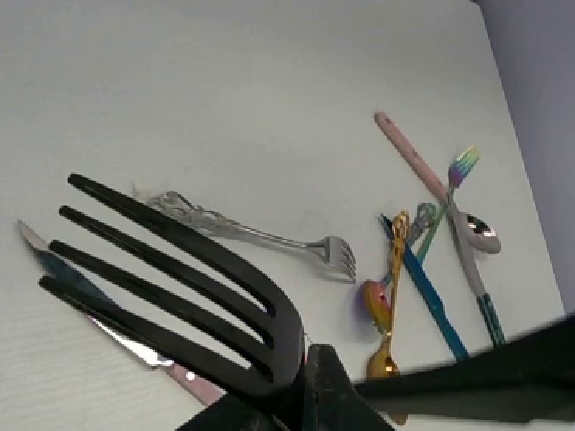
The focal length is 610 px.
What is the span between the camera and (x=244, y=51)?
49.9 centimetres

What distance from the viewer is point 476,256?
0.673m

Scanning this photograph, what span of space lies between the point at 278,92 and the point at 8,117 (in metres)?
0.226

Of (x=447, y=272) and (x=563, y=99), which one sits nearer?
(x=447, y=272)

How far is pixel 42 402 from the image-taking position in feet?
1.022

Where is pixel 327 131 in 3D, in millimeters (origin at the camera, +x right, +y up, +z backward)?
(36, 73, -545)

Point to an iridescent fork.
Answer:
[462, 165]

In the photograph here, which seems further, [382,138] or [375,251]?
[382,138]

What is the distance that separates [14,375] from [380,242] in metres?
0.338

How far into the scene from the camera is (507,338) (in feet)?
2.203

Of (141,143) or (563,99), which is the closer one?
(141,143)

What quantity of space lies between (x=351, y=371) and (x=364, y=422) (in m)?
0.402

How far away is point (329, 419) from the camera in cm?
9.1

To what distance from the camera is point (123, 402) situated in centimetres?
34.1

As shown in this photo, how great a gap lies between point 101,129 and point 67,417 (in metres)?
0.174

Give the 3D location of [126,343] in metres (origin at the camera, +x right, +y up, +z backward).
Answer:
(-0.094, -0.075, -0.352)

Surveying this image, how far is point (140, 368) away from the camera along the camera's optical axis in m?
0.355

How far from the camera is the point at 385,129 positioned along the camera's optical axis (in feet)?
2.001

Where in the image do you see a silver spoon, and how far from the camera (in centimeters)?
[481, 234], 65.5 centimeters
